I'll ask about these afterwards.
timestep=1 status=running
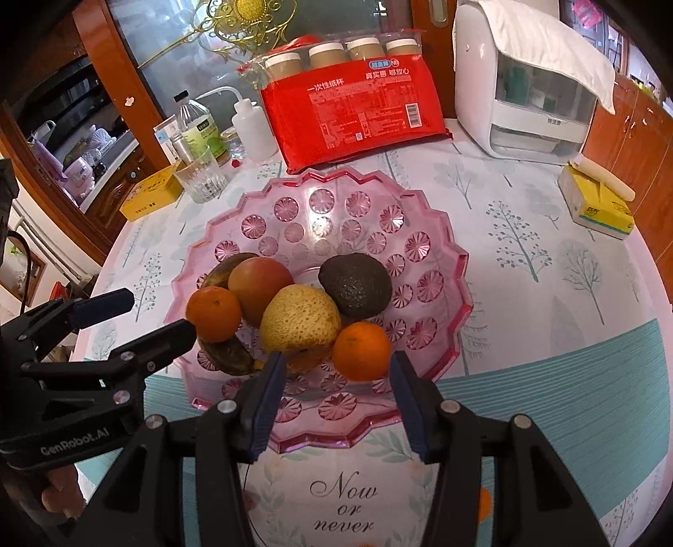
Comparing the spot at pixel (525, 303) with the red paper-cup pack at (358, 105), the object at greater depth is the red paper-cup pack at (358, 105).
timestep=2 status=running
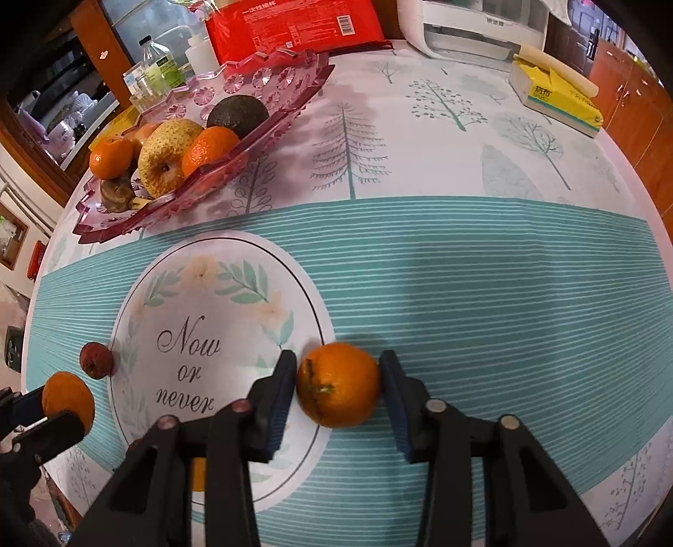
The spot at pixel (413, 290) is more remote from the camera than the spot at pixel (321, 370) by 4.0 cm.
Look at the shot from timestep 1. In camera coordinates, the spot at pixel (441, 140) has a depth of 38.2 cm.
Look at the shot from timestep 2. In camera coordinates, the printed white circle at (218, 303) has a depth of 15.6 cm.
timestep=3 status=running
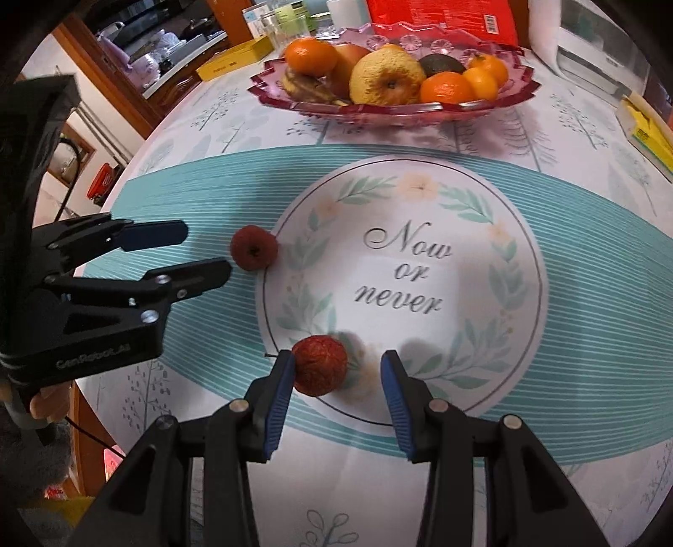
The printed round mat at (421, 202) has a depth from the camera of 17.1 cm.
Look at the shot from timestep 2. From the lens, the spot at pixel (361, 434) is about 11.7 cm away.
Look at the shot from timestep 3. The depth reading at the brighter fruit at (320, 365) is 11.7 cm.
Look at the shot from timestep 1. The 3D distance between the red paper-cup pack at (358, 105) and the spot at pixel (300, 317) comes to 32.5 cm.
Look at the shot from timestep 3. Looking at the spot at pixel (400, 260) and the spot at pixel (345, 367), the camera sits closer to the spot at pixel (345, 367).
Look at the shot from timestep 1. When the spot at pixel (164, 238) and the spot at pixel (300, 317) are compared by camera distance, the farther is the spot at pixel (164, 238).
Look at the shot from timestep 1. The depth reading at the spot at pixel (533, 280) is 23.1 cm.
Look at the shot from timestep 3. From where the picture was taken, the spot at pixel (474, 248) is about 15.1 cm away.
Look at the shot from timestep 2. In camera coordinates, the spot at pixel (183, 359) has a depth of 14.5 cm.
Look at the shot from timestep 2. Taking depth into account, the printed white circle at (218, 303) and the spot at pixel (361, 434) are 11.8 cm apart.
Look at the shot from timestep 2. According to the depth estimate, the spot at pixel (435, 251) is 14.8 cm from the camera.
